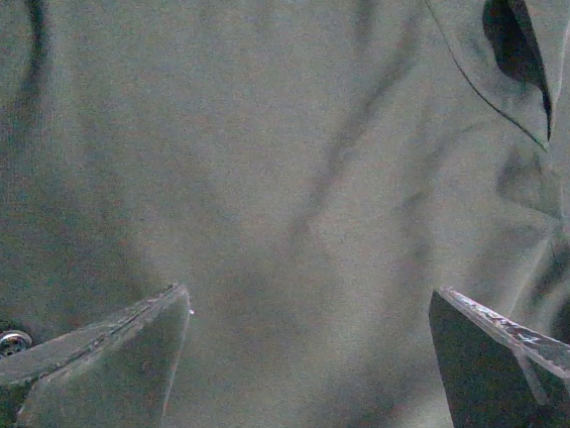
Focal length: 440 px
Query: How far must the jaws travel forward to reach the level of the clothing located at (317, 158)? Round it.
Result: 3 in.
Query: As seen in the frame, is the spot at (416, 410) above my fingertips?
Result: No.
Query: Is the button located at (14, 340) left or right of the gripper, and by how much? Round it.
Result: 4 in to the left.
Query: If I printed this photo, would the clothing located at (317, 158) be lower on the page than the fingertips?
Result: No.
